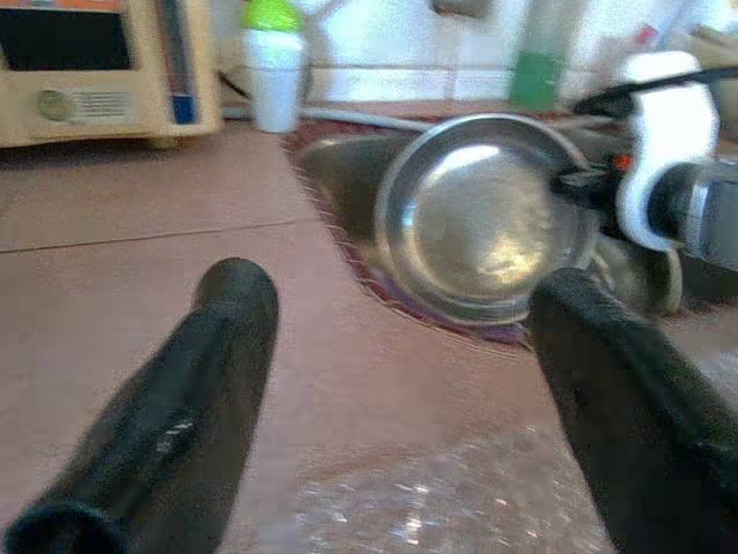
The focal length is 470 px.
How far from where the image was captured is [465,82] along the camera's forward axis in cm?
56.0

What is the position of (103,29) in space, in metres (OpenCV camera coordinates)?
(-0.159, -0.147, 0.274)

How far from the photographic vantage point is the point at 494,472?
6.06 inches

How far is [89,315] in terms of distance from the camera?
0.198 meters

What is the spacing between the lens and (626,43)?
544 mm

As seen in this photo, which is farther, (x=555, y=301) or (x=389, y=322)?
(x=389, y=322)

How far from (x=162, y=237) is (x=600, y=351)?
0.776ft

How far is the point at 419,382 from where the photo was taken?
18.5cm

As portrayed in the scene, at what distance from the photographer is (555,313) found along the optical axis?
0.306 feet

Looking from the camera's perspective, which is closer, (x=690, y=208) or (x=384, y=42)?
(x=690, y=208)

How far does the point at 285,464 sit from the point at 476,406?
7.4 cm

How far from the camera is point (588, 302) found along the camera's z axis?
8.5cm

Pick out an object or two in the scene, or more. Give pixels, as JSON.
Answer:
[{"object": "steel bowl", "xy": [484, 221]}]

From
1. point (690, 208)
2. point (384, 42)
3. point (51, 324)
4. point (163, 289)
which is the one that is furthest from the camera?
point (384, 42)

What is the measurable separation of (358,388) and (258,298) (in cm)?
10.0

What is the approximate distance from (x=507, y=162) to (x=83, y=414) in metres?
0.300

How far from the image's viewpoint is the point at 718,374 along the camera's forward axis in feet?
0.671

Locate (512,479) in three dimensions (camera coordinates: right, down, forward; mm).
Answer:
(47, 67, 152)
